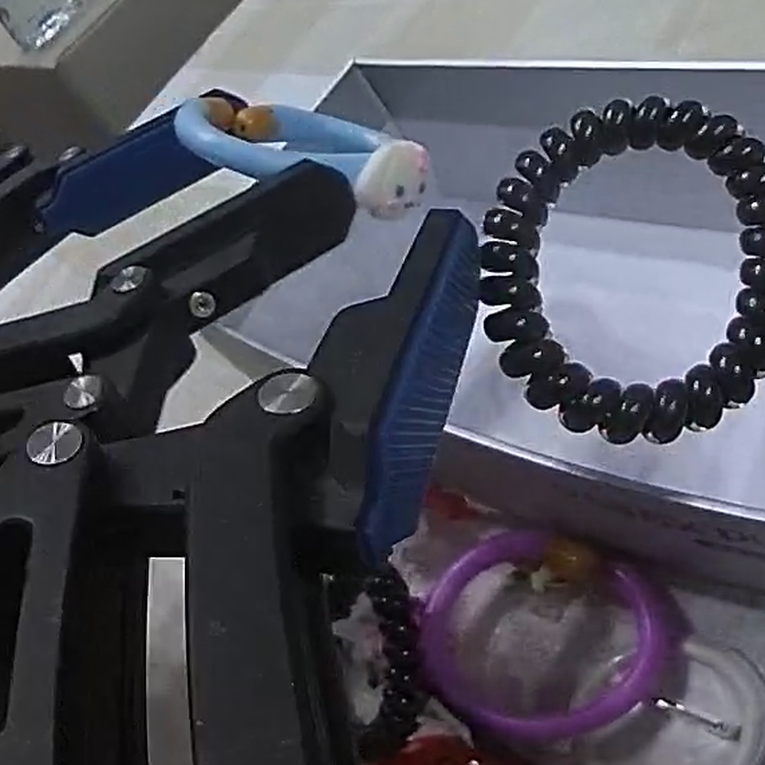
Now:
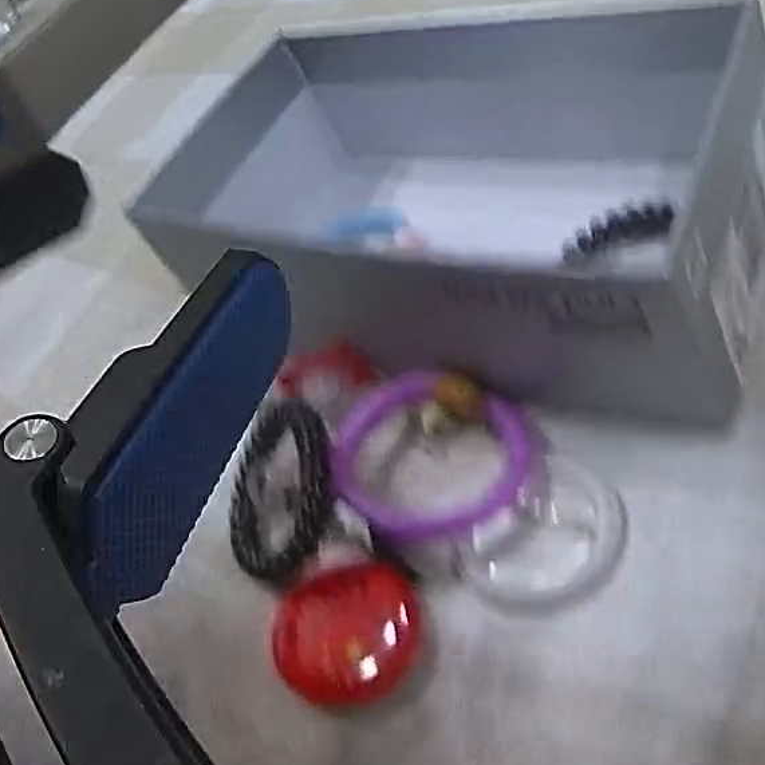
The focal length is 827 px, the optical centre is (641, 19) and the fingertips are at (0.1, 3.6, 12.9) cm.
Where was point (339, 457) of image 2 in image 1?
[433, 626]
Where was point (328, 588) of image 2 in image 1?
out of view
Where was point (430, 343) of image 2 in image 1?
[544, 511]
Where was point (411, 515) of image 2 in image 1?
[519, 713]
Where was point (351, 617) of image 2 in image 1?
out of view
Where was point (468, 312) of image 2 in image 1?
[595, 510]
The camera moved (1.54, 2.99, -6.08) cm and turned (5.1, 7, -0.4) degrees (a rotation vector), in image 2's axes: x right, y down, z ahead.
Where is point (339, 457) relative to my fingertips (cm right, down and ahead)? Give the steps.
In image 1: (433, 626)
Lens distortion: too large to triangulate
Depth by eye ~ 18.3 cm
Right of the camera ~ -7.9 cm
Down from the camera ~ 11.4 cm
From the fingertips = (right, down, depth) - fingertips = (-7.9, 11.4, 18.3) - (0.1, 3.6, 12.9) = (-8.0, 7.8, 5.4) cm
Between the fingers? no
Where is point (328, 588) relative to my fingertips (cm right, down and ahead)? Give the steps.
In image 1: out of view, so can't triangulate
Depth by eye ~ 15.6 cm
Right of the camera ~ -7.6 cm
Down from the camera ~ 13.9 cm
From the fingertips = (right, down, depth) - fingertips = (-7.6, 13.9, 15.6) - (0.1, 3.6, 12.9) = (-7.7, 10.3, 2.7) cm
Between the fingers? no
